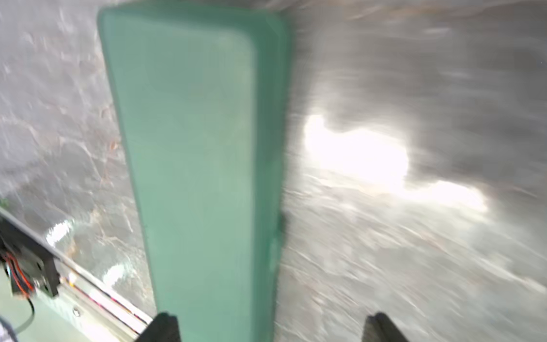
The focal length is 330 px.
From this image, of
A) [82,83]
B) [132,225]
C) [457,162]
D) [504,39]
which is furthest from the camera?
[132,225]

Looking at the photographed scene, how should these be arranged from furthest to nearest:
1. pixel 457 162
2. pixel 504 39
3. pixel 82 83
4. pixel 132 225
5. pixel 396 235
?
pixel 132 225 > pixel 82 83 > pixel 396 235 > pixel 457 162 > pixel 504 39

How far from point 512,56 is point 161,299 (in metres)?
0.188

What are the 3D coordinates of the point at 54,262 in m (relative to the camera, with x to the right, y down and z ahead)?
(-0.215, 0.083, 0.318)

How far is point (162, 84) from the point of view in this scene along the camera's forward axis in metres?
0.113

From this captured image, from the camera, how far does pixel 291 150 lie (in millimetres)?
135

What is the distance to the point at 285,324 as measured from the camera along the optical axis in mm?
193

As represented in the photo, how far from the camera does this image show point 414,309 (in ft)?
0.478

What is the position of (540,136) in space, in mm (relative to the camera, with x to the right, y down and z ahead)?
(77, -9, 95)

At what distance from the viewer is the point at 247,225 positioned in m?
0.129

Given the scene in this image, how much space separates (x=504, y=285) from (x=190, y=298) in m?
0.138

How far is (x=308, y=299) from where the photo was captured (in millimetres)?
173

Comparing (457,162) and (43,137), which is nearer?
(457,162)

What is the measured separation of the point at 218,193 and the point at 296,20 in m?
0.066

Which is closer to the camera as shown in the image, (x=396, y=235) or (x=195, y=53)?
(x=195, y=53)

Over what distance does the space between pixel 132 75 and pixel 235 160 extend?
4.8cm

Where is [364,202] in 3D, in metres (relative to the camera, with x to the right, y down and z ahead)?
(0.036, 0.011, 0.131)

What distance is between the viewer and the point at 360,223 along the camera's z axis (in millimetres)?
137

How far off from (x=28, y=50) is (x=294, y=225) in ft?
0.585

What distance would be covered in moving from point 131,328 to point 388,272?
0.850 feet

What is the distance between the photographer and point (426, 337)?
150 millimetres

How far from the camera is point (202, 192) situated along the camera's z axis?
0.131 m

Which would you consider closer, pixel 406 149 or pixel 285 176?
pixel 406 149
